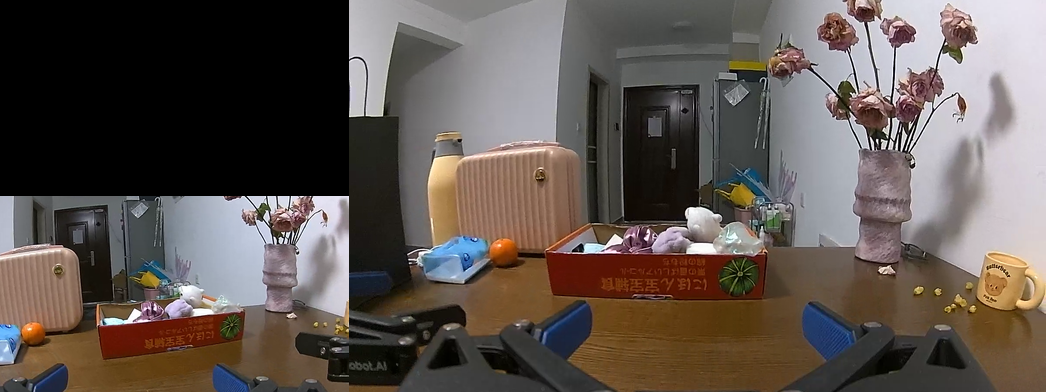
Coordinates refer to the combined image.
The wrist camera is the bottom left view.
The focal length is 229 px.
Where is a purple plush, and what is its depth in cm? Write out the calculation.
Position in the image: (178, 309)
Endpoints: (164, 310), (192, 306)
Apparent span = sqrt((192 - 164)^2 + (310 - 306)^2) = 28 px
True span: about 6.6 cm
Distance = focal length * true span / apparent span = 229 * 6.6 / 28 = 54.0 cm
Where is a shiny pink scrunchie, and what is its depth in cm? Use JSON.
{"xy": [151, 311], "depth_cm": 55.6}
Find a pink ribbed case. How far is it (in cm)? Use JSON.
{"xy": [29, 289], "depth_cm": 56.9}
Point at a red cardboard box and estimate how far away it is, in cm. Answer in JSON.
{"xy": [170, 340], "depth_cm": 46.3}
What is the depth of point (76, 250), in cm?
471.3
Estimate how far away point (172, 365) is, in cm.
40.7
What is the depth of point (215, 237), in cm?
161.8
